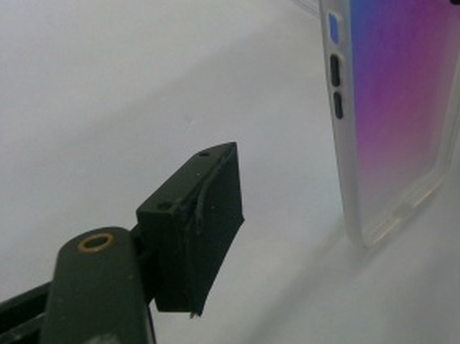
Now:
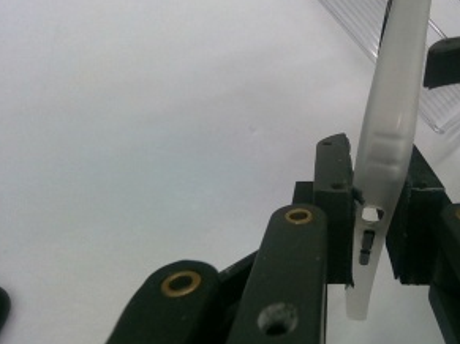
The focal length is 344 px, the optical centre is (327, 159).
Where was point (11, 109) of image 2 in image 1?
out of view
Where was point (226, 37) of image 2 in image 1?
[134, 25]
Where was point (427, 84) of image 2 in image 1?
moved
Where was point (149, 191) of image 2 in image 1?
[75, 220]
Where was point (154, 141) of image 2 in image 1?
[68, 160]
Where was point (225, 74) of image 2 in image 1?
[141, 66]
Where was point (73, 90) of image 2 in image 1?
out of view
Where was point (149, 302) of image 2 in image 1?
on the gripper
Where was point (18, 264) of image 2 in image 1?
out of view
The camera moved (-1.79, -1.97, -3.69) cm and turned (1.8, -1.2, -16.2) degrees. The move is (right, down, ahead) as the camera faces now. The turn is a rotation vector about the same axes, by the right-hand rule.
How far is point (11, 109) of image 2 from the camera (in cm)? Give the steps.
Same point in image 1: out of view, so can't triangulate
Depth ≈ 19.8 cm
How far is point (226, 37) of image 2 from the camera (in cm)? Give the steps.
Same point in image 1: (134, 25)
Lens distortion: small
Corrected for the turn = (134, 25) rotated by (-1.8, 1.2, 16.2) degrees = (188, -8)
Disparity in y = -8 − 37 = -45 px
Pixels from centre = -8 − 159 = -167 px
Depth = (focal length × move down − pixels from centre × move ahead) / disparity = (344 × (-1.97) − (-167) × (-3.69)) / (-45) = (-677.68 − 616.23) / (-45) = -1293.91 / (-45) = 28.8 cm
